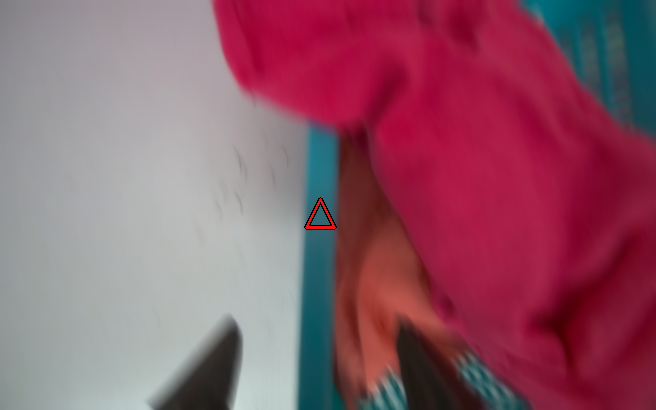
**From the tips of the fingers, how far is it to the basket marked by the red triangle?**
Approximately 1.8 in

